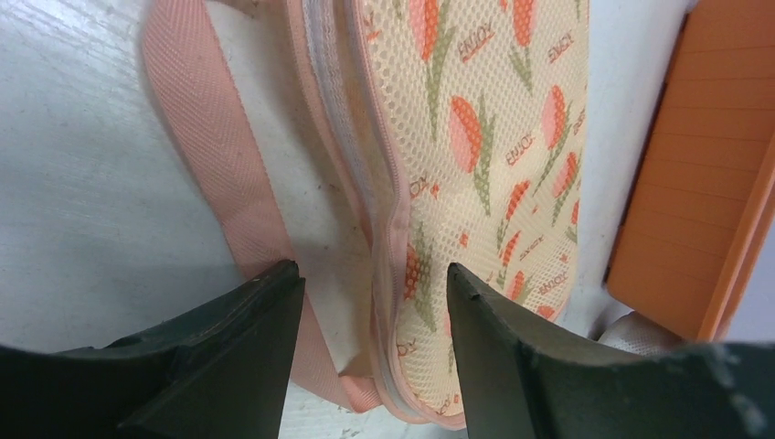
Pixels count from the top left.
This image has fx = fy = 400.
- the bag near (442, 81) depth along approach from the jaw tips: 4 cm
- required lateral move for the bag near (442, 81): right
